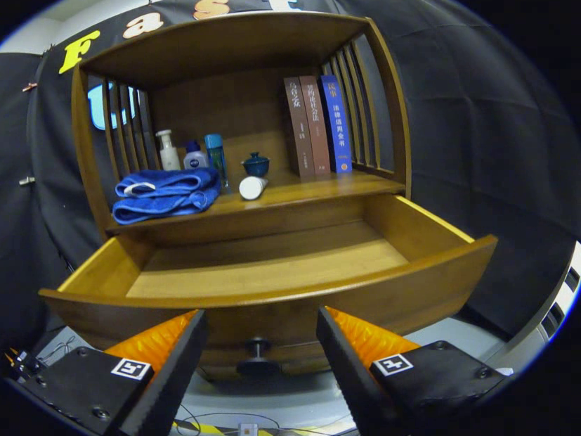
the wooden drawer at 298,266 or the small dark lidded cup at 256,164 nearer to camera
the wooden drawer
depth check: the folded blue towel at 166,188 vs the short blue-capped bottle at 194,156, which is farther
the short blue-capped bottle
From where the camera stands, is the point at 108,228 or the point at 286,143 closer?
the point at 108,228
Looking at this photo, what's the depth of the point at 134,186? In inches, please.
roughly 12.5 inches
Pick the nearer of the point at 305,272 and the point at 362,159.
the point at 305,272
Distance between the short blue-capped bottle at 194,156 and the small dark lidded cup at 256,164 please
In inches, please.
roughly 6.1 inches
